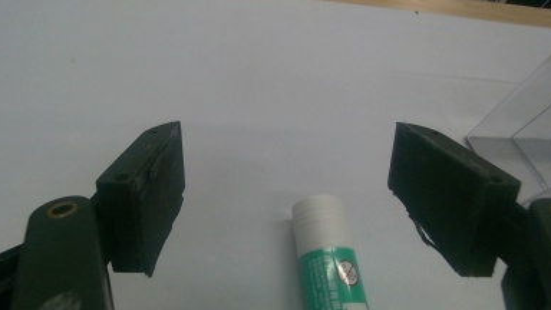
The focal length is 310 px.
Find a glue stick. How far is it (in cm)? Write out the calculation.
Location: (332, 283)
Opposite edges: (299, 260), (353, 250)
Size in pixels = √((353 − 299)² + (260 − 250)²) = 55 px
Physical size ≈ 2.4 cm
Distance = focal length × physical size ÷ size in pixels = 310 × 2.4 ÷ 55 = 13.5 cm
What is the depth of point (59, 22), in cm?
24.0
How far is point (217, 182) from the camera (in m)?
0.173
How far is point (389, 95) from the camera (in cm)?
25.0
